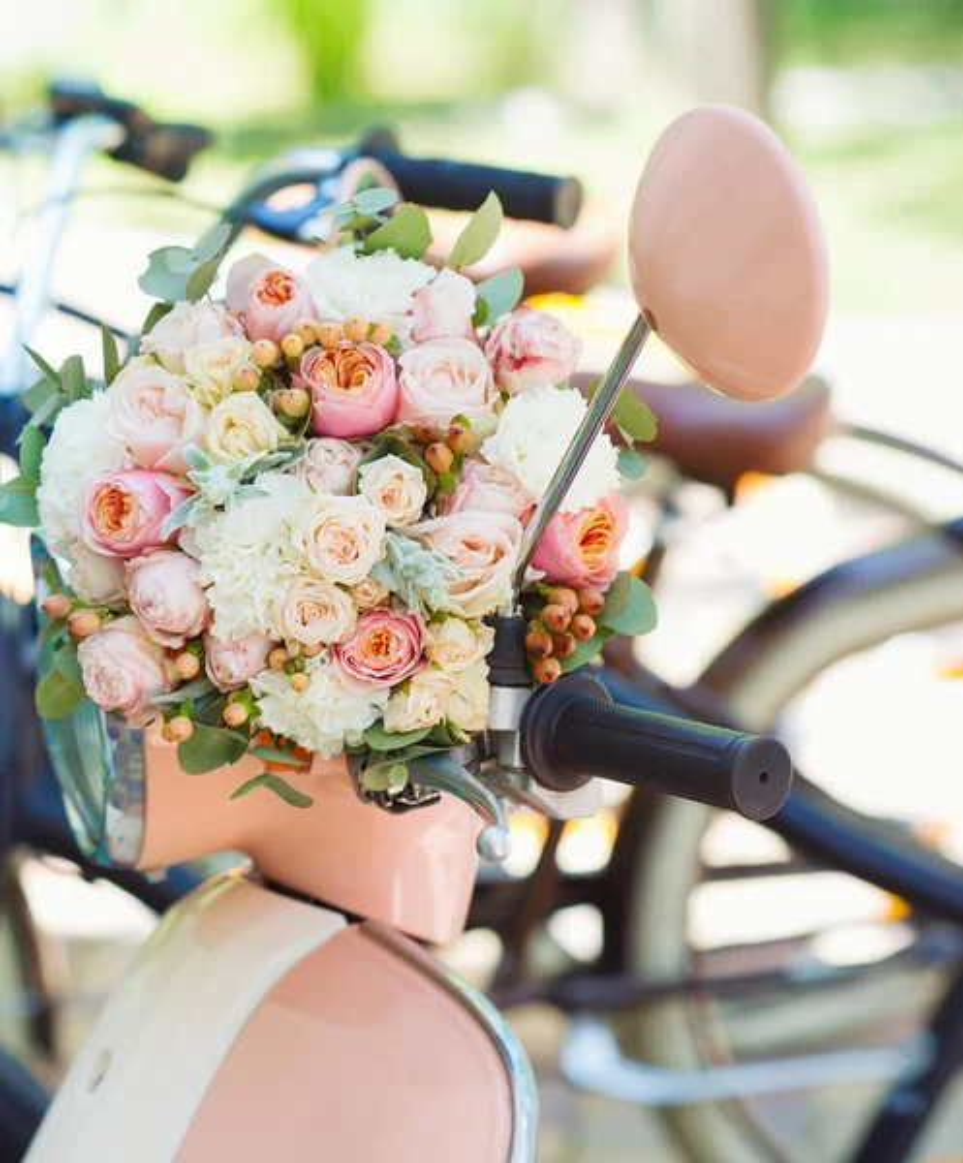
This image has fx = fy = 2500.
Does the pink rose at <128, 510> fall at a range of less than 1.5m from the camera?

yep

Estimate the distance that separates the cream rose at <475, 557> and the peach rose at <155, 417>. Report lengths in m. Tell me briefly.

Roughly 0.16m in a straight line.

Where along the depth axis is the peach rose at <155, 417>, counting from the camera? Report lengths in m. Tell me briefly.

Looks like 1.11m.

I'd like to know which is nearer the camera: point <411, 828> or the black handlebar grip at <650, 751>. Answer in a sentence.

The black handlebar grip at <650, 751> is nearer the lens.

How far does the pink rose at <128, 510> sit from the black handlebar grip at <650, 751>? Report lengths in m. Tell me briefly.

Looks like 0.25m.

